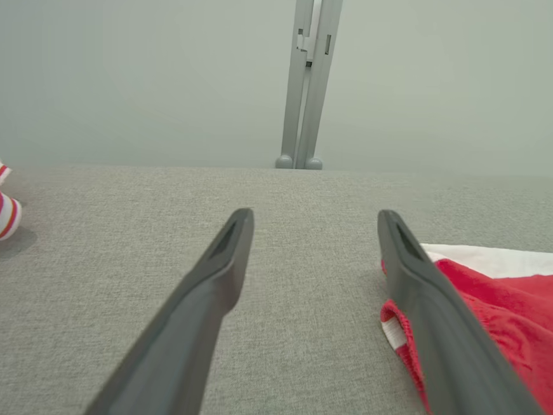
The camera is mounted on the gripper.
- Depth-wise, which is further back, the spot at pixel (x=15, y=69) or the spot at pixel (x=277, y=288)?
- the spot at pixel (x=15, y=69)
- Please report the distance between the lens and the spot at pixel (x=131, y=201). (in centimeters) Say it as you would aloud.
- thirty-one centimetres
- How far is the spot at pixel (x=76, y=283) from me, looking through this camera, in centimeters? Say it as you would aloud.
- twenty-three centimetres
